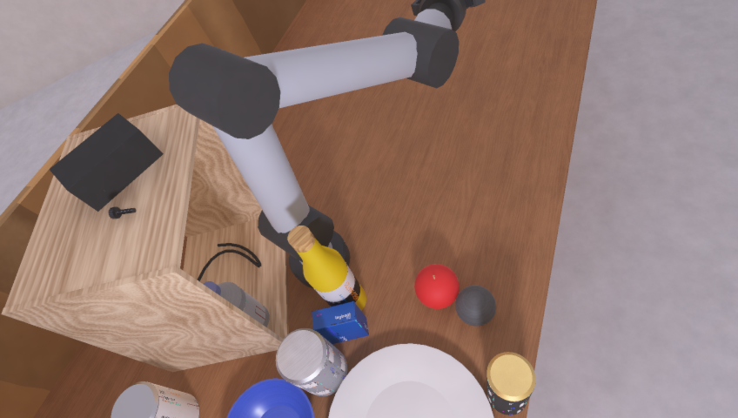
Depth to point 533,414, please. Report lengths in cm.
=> 108.2
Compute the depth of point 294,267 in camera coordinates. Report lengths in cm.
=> 73.6
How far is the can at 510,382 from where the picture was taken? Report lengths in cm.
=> 47.3
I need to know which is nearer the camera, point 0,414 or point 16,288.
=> point 16,288
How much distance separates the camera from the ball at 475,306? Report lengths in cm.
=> 60.4
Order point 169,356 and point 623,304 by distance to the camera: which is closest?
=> point 169,356
